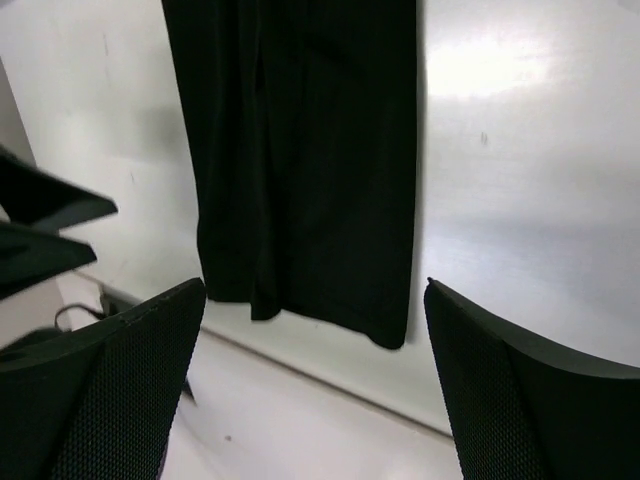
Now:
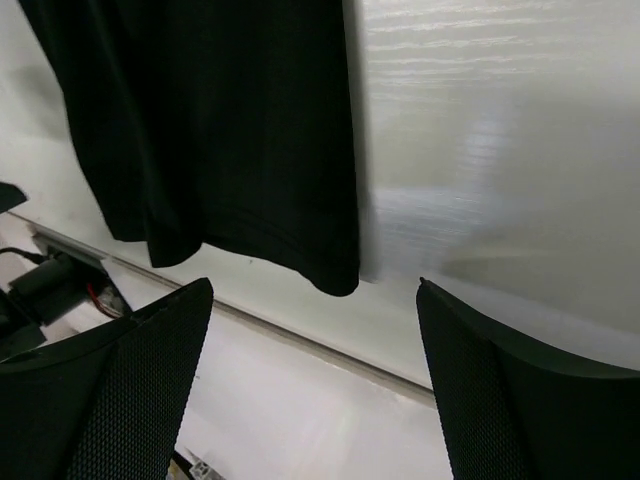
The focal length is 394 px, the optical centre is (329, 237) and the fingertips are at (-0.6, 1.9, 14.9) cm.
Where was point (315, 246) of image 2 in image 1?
[377, 312]
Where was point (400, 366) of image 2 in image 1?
[438, 420]
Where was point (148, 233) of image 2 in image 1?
[253, 296]
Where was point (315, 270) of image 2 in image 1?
[375, 330]
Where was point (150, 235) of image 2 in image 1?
[254, 297]
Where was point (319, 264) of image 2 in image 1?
[379, 326]
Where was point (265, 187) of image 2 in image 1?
[347, 270]
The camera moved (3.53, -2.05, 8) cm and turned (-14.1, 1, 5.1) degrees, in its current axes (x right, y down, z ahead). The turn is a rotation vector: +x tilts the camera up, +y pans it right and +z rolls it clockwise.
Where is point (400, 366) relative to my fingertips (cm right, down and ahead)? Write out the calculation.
In image 1: (438, 420)
Lens distortion: small
With the camera's turn undone = (438, 420) rotated by (14.1, -1, -5.1) degrees = (433, 303)
Shift in y = 303 - 366 = -63 px
Pixels from centre = 303 - 237 = 66 px
Depth = (focal length · move down - pixels from centre · move ahead) / shift = (394 · (-2.05) - 66 · 8) / (-63) = (-807.7 - 528) / (-63) = -1335.7 / (-63) = 21.2 cm
Right of the camera = (x - centre x) · depth / focal length = (400 - 329) · 21.2 / 394 = 3.8 cm
Down from the camera = (y - centre y) · depth / focal length = (366 - 237) · 21.2 / 394 = 6.9 cm
Offset = (right, down, depth) - fingertips = (3.8, 6.9, 21.2) - (-0.6, 1.9, 14.9) = (4.4, 5.0, 6.3) cm
Would the fingertips close on that exact spot? no
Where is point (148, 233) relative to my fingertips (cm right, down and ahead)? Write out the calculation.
In image 1: (253, 296)
Lens distortion: small
With the camera's turn undone = (253, 296) rotated by (14.1, -1, -5.1) degrees = (248, 205)
Shift in x = 248 - 148 = 100 px
Pixels from centre = 248 - 329 = -81 px
Depth = (focal length · move right - pixels from centre · move ahead) / shift = (394 · 3.53 - (-81) · 8) / 100 = (1390.82 - (-648)) / 100 = 2038.82 / 100 = 20.4 cm
Right of the camera = (x - centre x) · depth / focal length = (148 - 329) · 20.4 / 394 = -9.4 cm
Down from the camera = (y - centre y) · depth / focal length = (233 - 237) · 20.4 / 394 = -0.2 cm
Offset = (right, down, depth) - fingertips = (-9.4, -0.2, 20.4) - (-0.6, 1.9, 14.9) = (-8.8, -2.1, 5.5) cm
Would the fingertips close on that exact spot? no
